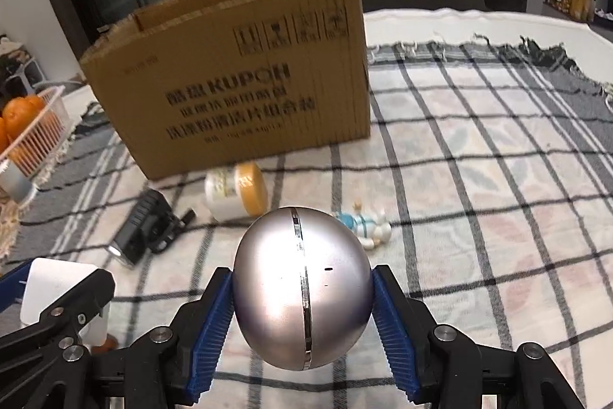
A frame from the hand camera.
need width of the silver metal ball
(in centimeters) 5.0
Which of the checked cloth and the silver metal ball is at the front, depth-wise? silver metal ball
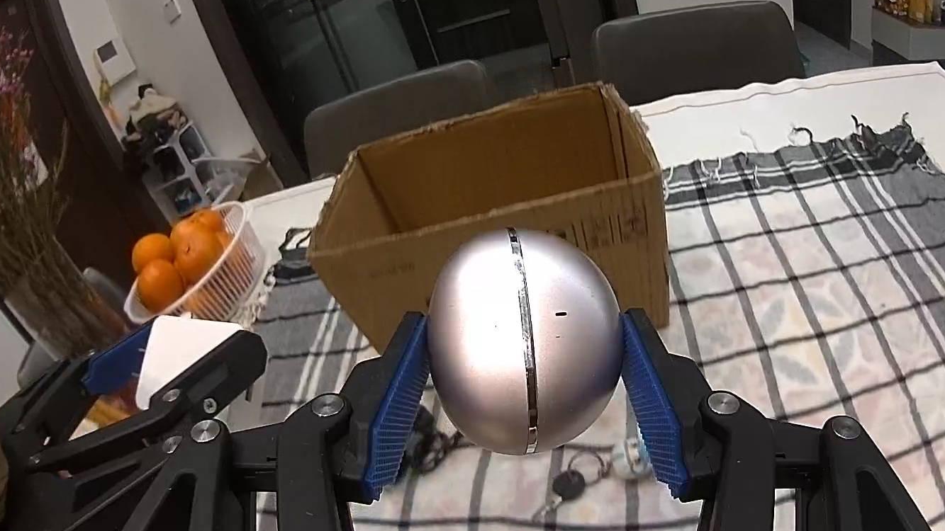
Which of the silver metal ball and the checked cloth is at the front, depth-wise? silver metal ball
